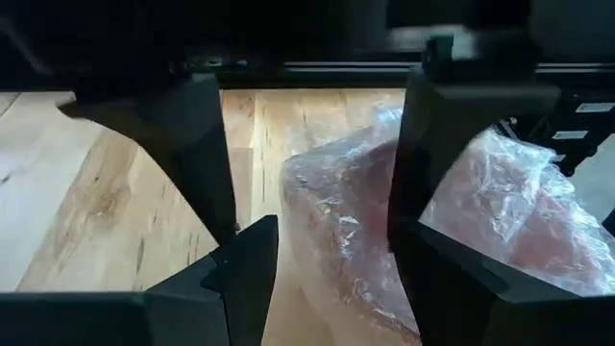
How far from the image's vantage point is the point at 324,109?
0.293m

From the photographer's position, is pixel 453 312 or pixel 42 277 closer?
pixel 453 312

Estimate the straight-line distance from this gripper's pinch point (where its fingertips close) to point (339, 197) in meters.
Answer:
0.029

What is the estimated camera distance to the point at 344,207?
0.135 m

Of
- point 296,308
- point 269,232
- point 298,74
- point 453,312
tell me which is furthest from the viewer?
point 298,74

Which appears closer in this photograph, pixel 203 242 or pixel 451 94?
pixel 451 94

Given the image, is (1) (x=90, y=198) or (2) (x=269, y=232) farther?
(1) (x=90, y=198)

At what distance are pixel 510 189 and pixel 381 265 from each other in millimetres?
64

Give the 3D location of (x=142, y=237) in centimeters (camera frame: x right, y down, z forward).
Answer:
(-10.7, 4.0, 19.7)

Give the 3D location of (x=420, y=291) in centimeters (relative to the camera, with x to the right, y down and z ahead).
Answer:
(3.0, 3.2, 8.5)

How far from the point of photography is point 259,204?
21.9cm

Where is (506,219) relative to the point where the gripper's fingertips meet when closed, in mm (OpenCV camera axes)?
(70, -1, 16)

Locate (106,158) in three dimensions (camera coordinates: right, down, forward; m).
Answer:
(-0.159, -0.014, 0.240)

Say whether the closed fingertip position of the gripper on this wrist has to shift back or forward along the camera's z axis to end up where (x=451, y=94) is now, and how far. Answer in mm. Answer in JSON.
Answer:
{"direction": "back", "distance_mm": 26}

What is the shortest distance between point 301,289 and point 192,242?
76mm

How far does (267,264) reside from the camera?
3.40 inches

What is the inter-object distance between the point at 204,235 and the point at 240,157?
0.073 m

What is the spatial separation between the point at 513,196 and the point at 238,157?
0.187 m

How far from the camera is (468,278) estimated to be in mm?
64

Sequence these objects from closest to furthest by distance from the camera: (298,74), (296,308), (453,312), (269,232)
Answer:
(453,312)
(269,232)
(296,308)
(298,74)

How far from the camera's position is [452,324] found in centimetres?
7.0

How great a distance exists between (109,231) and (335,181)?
157 millimetres

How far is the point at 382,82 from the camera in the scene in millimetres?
316

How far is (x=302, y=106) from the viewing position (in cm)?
29.5

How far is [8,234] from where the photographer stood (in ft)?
0.636

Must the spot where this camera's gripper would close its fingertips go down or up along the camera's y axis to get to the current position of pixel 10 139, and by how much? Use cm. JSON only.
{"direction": "up", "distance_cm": 4.7}

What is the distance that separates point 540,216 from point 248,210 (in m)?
0.163
